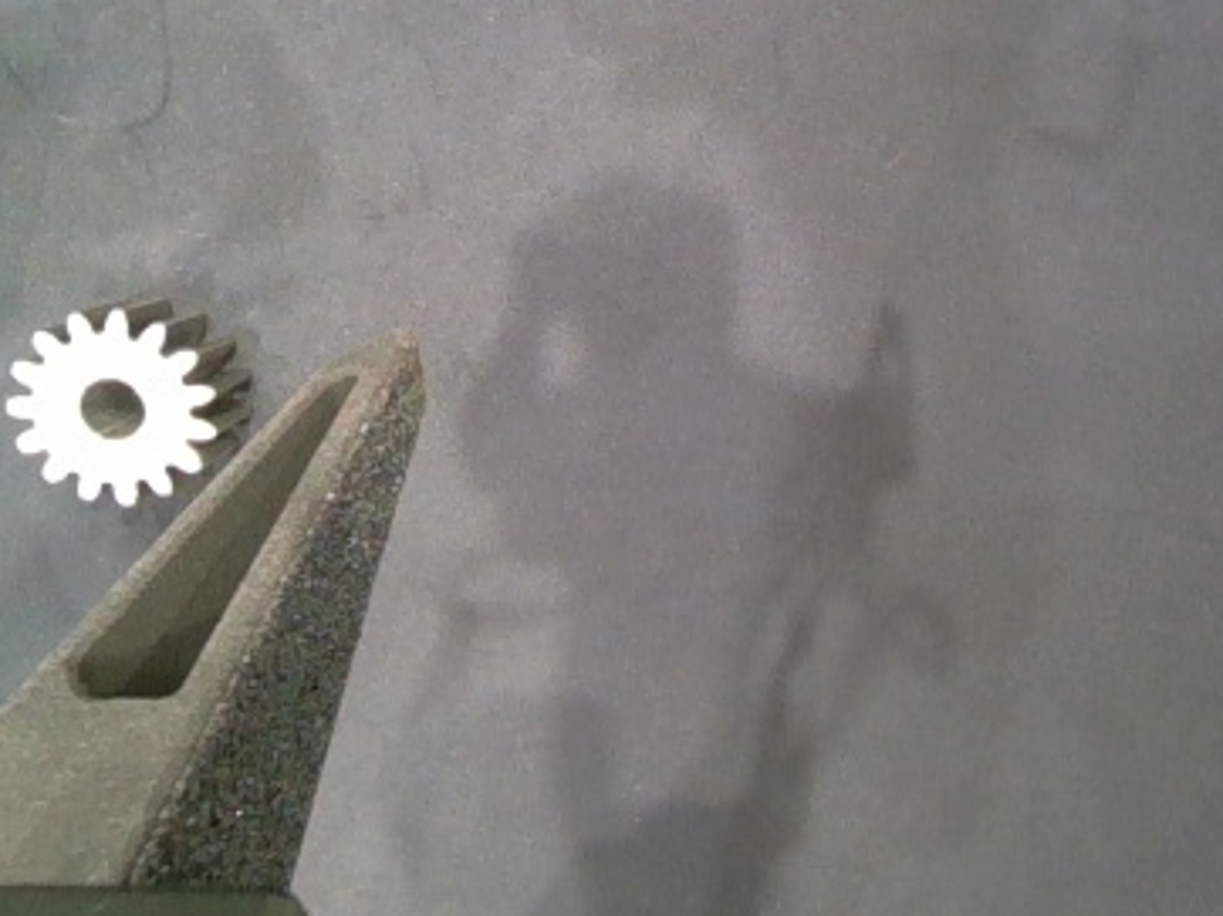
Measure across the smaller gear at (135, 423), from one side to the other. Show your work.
True span: about 4.9 cm
Edges: (105, 309), (155, 494)
Span in the image = sqrt((155 - 105)^2 + (494 - 309)^2) = 192 px
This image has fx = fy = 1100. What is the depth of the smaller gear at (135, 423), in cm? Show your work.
Depth = focal length * true span / span in the image = 1100 * 4.9 / 192 = 28.1 cm
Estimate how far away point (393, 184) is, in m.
0.30
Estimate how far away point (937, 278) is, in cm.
32.4
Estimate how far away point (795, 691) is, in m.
0.34
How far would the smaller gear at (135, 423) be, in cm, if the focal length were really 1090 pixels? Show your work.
Depth = focal length * true span / span in the image = 1090 * 4.9 / 192 = 27.8 cm
